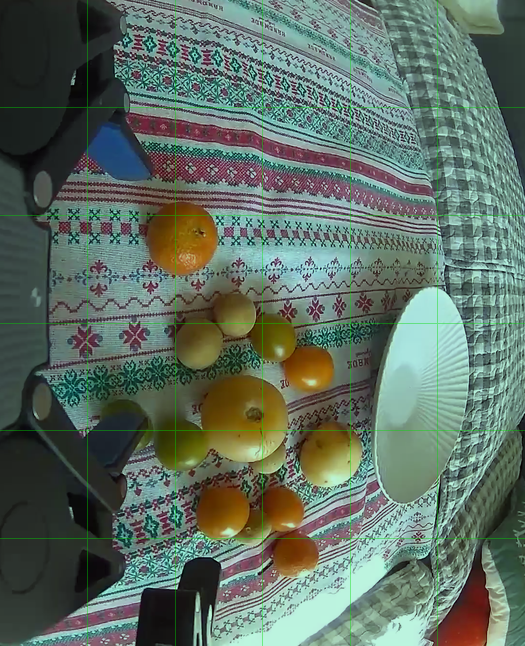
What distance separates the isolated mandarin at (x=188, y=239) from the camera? 17.1 cm
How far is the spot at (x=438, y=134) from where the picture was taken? 38.7 cm
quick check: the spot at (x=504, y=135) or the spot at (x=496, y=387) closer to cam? the spot at (x=496, y=387)
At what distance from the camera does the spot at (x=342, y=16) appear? 32.8 cm
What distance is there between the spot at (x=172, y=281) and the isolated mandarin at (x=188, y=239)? 3.5 cm
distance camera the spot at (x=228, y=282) 22.3 cm
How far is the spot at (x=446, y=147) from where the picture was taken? 38.7 cm
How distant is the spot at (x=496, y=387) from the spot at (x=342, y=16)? 53.6 cm
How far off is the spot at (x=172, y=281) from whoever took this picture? 19.6 cm
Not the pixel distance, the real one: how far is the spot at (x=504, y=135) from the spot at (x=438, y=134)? 46.7 cm
